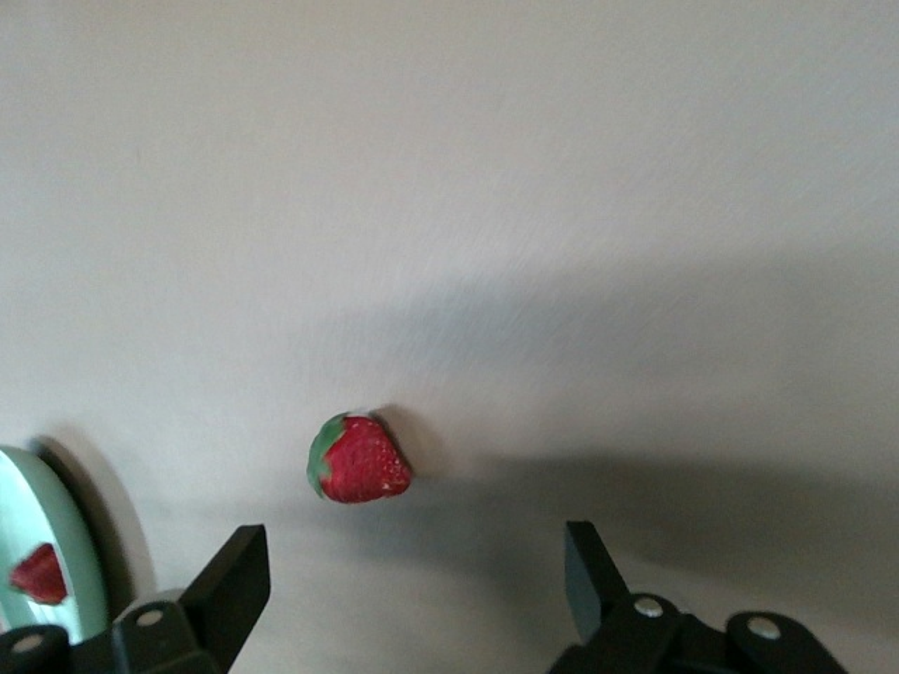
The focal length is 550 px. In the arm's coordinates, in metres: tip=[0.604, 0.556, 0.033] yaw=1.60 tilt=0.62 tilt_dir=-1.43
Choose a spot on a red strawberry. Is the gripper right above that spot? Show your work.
Red strawberry: at (357, 466)
Where the gripper would land: (474, 495)
Error right in the picture ≈ -0.042 m
Error up in the picture ≈ 0.006 m
Picture right, in the arm's axes = (cos(yaw), sin(yaw)) = (cos(1.60), sin(1.60)) = (-0.029, 1.000)
Picture up, in the arm's axes = (-sin(yaw), cos(yaw)) = (-1.000, -0.029)
Move = error right · picture right + error up · picture up = -0.042 · (-0.029, 1.000) + 0.006 · (-1.000, -0.029) = (-0.005, -0.042) m
Goal = tip + move = (0.604, 0.556) + (-0.005, -0.042) = (0.599, 0.514) m
Length of the move = √((-0.005)² + (-0.042)²) = 0.042 m
Lined up (within 0.02 m)? 0.042 ≥ 0.02, so no
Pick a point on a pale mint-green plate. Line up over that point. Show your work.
Pale mint-green plate: at (38, 511)
Where the gripper would land: (474, 495)
Error right in the picture ≈ -0.349 m
Error up in the picture ≈ -0.097 m
Picture right, in the arm's axes = (cos(yaw), sin(yaw)) = (cos(1.60), sin(1.60)) = (-0.029, 1.000)
Picture up, in the arm's axes = (-sin(yaw), cos(yaw)) = (-1.000, -0.029)
Move = error right · picture right + error up · picture up = -0.349 · (-0.029, 1.000) + (-0.097) · (-1.000, -0.029) = (0.107, -0.346) m
Goal = tip + move = (0.604, 0.556) + (0.107, -0.346) = (0.711, 0.210) m
Length of the move = √(0.107² + (-0.346)²) = 0.362 m
Already lined up (within 0.02 m)? 0.362 ≥ 0.02, so no
